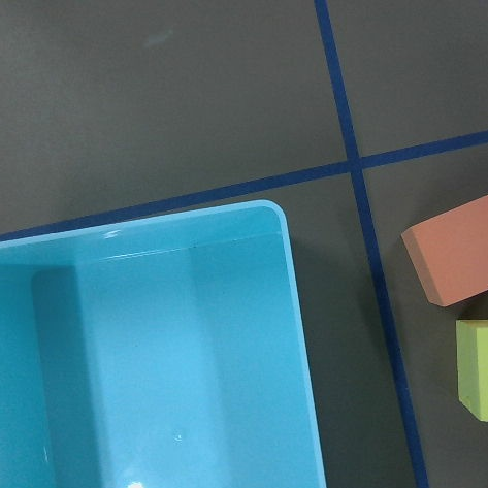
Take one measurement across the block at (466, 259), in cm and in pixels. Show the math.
Actual span ≈ 6.1 cm
Endpoints: (447, 211), (480, 292)
Apparent span = √((480 − 447)² + (292 − 211)²) = 87 px
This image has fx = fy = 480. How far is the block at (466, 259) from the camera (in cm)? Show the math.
Depth = focal length × actual span / apparent span = 480 × 6.1 / 87 = 33.7 cm
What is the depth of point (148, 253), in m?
0.404
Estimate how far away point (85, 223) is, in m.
0.413
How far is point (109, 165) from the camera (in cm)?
41.3
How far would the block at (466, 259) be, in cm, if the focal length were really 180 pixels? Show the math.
Depth = focal length × actual span / apparent span = 180 × 6.1 / 87 = 12.6 cm
